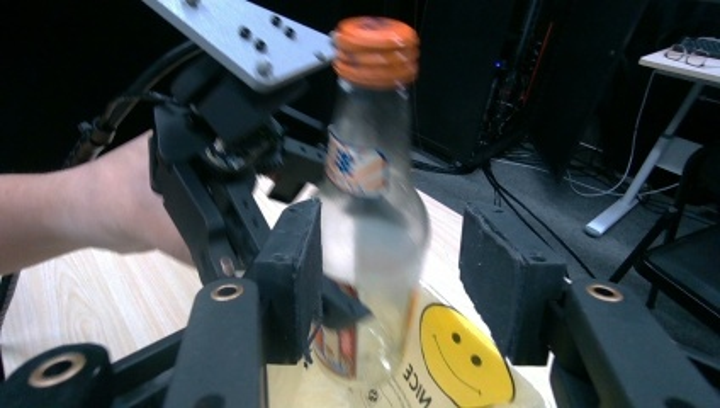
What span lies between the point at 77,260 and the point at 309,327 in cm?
54.7

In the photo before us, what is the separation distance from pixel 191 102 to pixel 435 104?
5.803 feet

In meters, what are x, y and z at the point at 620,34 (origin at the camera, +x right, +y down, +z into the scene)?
(0.982, -0.633, 1.375)

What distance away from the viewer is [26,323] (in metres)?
0.411

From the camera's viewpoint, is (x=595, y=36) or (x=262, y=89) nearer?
(x=262, y=89)

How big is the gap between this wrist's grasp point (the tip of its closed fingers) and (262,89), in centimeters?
7.3

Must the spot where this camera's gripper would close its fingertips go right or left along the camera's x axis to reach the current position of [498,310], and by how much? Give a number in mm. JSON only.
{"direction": "right", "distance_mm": 22}

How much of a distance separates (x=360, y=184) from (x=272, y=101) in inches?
2.12

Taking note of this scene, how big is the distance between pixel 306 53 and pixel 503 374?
0.809ft

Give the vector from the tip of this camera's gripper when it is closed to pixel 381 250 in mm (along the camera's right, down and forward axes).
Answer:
(2, 16, 67)

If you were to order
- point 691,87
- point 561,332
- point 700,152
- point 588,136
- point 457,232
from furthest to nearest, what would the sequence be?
point 588,136 > point 691,87 > point 700,152 > point 457,232 > point 561,332

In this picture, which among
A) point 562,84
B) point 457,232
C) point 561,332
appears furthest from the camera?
point 562,84

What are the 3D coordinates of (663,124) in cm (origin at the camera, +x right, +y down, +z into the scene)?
(140.3, -36.3, 169.1)

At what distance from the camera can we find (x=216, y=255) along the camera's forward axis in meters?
0.149

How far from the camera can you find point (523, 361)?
0.077 meters

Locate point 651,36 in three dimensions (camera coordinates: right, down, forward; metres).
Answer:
(1.296, -0.741, 1.626)

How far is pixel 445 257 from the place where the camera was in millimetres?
548

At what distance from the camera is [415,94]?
1.833 meters

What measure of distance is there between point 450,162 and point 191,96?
6.039 ft

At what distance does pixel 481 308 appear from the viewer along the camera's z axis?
0.090 metres

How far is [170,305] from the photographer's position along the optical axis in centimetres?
44.5

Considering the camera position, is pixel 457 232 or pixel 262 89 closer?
pixel 262 89

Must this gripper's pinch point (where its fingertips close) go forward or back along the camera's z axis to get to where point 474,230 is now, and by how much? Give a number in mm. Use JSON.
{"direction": "back", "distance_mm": 19}

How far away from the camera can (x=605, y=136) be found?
1.957 meters

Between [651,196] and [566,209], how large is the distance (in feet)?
1.606

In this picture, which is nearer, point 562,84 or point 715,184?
point 715,184

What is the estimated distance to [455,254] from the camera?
0.554 meters
